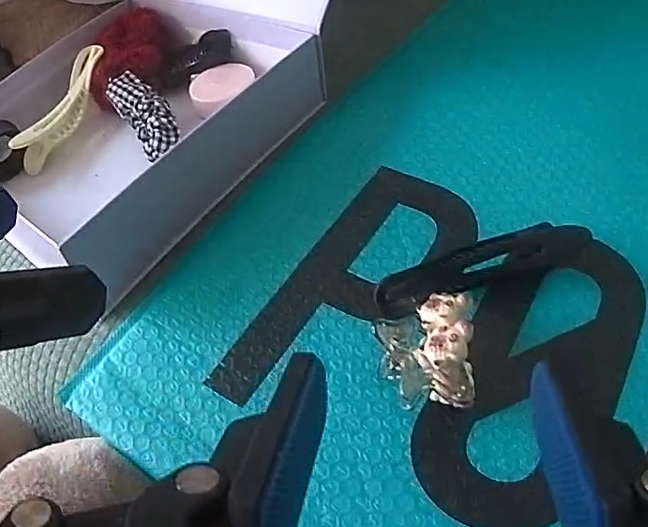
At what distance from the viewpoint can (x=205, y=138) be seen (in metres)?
0.330

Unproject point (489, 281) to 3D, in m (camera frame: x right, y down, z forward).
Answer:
(0.086, 0.010, 0.295)

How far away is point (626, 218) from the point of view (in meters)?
0.307

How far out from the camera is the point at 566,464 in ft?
0.282

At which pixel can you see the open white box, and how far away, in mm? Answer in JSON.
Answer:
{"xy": [206, 169], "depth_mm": 342}

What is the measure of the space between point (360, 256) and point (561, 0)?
36.4 cm

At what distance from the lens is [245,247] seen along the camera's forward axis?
1.087 feet

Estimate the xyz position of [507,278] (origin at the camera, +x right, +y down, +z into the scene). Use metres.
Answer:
(0.097, 0.008, 0.295)

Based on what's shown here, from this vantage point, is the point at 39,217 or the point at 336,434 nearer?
the point at 336,434

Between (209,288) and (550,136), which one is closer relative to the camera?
(209,288)

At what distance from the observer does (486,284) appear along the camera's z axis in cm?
29.4

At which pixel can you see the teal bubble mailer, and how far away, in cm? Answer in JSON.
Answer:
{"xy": [572, 94], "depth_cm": 38.7}

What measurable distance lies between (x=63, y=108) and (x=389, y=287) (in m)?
0.313

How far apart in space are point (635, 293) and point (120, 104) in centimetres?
37.0

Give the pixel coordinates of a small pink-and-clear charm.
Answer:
(436, 342)

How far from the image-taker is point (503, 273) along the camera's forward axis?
29.4cm

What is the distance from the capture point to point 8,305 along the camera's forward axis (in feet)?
0.400

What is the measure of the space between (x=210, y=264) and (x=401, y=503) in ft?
0.556

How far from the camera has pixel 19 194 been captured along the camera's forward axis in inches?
15.67

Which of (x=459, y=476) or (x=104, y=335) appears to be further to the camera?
(x=104, y=335)
